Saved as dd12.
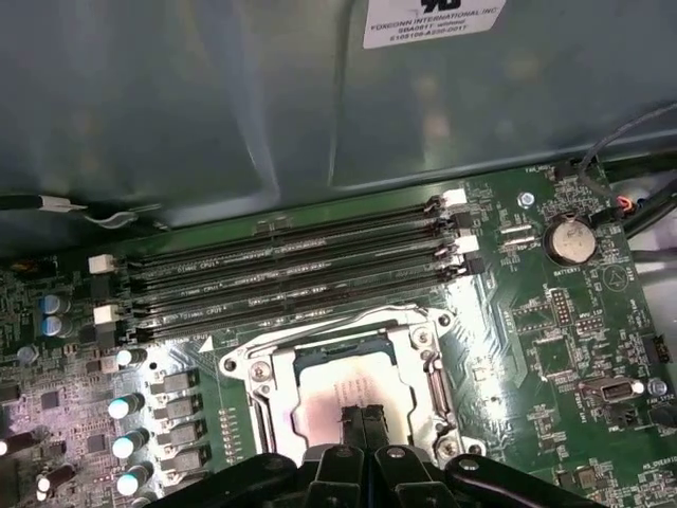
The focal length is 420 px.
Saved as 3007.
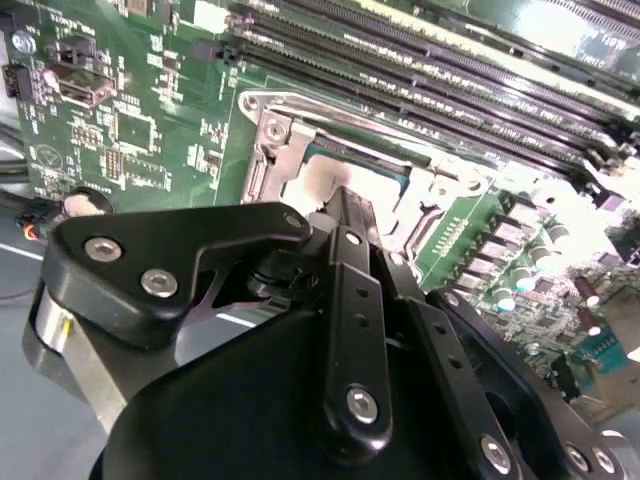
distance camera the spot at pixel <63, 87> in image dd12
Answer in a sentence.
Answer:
That's 3.5 inches.
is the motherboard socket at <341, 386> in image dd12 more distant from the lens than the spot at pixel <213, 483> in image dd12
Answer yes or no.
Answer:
yes
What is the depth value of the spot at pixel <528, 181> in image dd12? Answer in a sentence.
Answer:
It's about 7.8 inches away.
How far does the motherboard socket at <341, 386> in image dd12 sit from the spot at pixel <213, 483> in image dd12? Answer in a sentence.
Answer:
The distance is about 3.2 inches.
